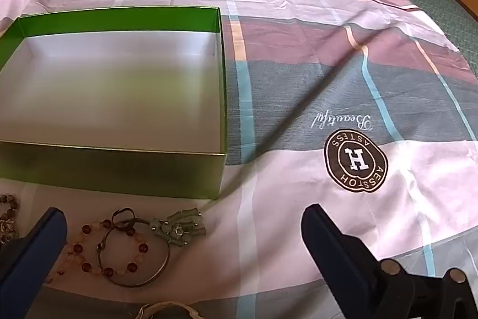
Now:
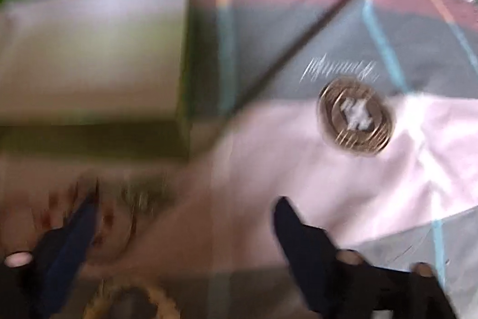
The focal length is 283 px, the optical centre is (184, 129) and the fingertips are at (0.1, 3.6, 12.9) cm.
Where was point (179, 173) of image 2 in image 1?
[209, 208]
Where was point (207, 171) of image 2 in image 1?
[234, 206]
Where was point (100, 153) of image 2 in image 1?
[133, 187]
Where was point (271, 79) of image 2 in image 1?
[286, 127]
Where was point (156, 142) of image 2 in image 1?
[191, 179]
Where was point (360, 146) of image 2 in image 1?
[361, 183]
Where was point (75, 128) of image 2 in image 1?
[111, 162]
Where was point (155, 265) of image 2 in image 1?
[188, 289]
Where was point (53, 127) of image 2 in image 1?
[87, 159]
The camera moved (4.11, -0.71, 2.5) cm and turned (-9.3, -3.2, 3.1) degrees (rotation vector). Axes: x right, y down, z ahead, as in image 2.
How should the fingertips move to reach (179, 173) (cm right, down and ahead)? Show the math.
Same point in image 1: (209, 208)
Lens distortion: small
With the camera's turn undone = (209, 208) rotated by (9.3, 3.2, -3.1) degrees = (227, 159)
Disparity in x = 227 − 179 = 48 px
Pixels from centre = 227 − 184 = 43 px
Depth = (focal length × move right − pixels from centre × move ahead) ÷ disparity = (283 × 4.11 − 43 × 2.5) ÷ 48 = (1163.13 − 107.5) ÷ 48 = 1055.63 ÷ 48 = 22.0 cm
Right of the camera = (x − centre x) × depth ÷ focal length = (179 − 184) × 22.0 ÷ 283 = -0.4 cm
Down from the camera = (y − centre y) × depth ÷ focal length = (173 − 129) × 22.0 ÷ 283 = 3.4 cm
Offset = (right, down, depth) − fingertips = (-0.4, 3.4, 22.0) − (0.1, 3.6, 12.9) = (-0.5, -0.2, 9.1) cm
Is that point where the fingertips would close? no
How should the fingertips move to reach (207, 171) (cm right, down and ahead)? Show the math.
Same point in image 1: (234, 206)
Lens distortion: small
With the camera's turn undone = (234, 206) rotated by (9.3, 3.2, -3.1) degrees = (252, 156)
Disparity in x = 252 − 207 = 45 px
Pixels from centre = 252 − 184 = 68 px
Depth = (focal length × move right − pixels from centre × move ahead) ÷ disparity = (283 × 4.11 − 68 × 2.5) ÷ 45 = (1163.13 − 170) ÷ 45 = 993.13 ÷ 45 = 22.1 cm
Right of the camera = (x − centre x) × depth ÷ focal length = (207 − 184) × 22.1 ÷ 283 = 1.8 cm
Down from the camera = (y − centre y) × depth ÷ focal length = (171 − 129) × 22.1 ÷ 283 = 3.3 cm
Offset = (right, down, depth) − fingertips = (1.8, 3.3, 22.1) − (0.1, 3.6, 12.9) = (1.7, -0.3, 9.2) cm
Is that point where the fingertips would close? no
